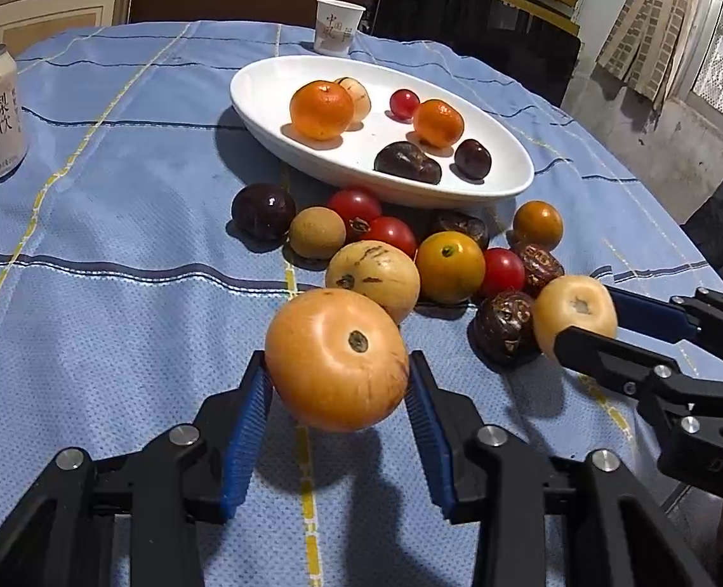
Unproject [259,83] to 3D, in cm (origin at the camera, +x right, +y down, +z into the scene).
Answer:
(-8.5, -17.7, 28.8)

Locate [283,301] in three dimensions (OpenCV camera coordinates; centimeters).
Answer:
(-3.6, 0.4, 17.8)

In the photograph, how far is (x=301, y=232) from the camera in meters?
0.190

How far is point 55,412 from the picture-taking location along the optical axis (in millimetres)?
109

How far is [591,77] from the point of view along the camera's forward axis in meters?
1.404

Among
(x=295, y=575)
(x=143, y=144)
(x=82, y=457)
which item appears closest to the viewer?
(x=82, y=457)

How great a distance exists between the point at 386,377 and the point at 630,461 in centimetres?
16.3

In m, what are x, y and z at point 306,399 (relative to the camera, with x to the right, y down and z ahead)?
(-0.014, 0.028, 0.100)

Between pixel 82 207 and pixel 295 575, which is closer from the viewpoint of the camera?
pixel 295 575

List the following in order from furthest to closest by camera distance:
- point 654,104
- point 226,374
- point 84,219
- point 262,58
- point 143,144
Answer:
1. point 654,104
2. point 262,58
3. point 143,144
4. point 84,219
5. point 226,374

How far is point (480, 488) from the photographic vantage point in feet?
0.228

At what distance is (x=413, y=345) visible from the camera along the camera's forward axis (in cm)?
18.3

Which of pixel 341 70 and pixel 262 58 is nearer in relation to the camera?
pixel 341 70

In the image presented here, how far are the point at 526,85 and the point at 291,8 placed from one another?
41.67 inches

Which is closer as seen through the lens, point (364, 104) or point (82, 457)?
point (82, 457)

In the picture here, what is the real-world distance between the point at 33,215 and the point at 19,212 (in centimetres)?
1.3

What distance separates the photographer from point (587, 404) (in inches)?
7.14

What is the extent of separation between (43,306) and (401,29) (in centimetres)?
144.0

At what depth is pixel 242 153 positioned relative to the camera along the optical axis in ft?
0.845

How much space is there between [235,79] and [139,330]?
211 mm

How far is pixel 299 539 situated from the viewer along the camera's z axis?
0.363 feet

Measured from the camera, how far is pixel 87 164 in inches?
8.18

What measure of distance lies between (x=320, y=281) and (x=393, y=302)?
46 mm
